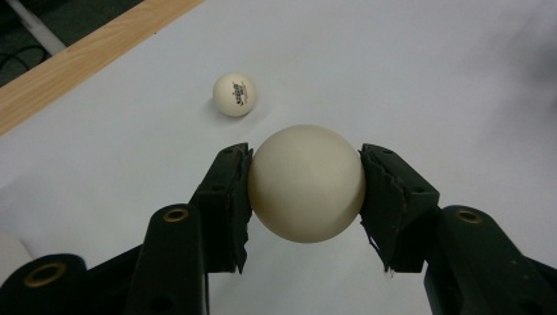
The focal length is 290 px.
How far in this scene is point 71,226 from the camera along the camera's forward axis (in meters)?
0.233

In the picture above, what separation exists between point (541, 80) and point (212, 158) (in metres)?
0.334

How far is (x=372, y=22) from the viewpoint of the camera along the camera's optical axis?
1.092 feet

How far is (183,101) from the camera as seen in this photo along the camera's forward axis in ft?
0.950

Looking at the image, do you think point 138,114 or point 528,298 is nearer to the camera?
point 528,298

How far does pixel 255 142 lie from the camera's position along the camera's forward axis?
0.865 ft

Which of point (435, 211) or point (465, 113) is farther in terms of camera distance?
point (465, 113)

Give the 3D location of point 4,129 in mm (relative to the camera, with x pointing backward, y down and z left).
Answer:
(-309, -31, 299)

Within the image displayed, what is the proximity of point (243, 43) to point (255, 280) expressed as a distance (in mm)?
250

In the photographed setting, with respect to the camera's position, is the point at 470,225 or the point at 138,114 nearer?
the point at 470,225

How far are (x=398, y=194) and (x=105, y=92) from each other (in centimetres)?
32.0

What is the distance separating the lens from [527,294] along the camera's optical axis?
0.048 metres

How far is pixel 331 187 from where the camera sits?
86 mm

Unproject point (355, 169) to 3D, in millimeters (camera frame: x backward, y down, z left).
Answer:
(-91, 4, -25)

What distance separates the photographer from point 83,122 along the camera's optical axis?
283 mm

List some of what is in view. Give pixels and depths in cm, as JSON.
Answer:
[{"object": "plain ball", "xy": [306, 183], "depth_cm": 8.5}]

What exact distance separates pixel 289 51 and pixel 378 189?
0.264 meters

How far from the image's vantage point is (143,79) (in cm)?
30.7
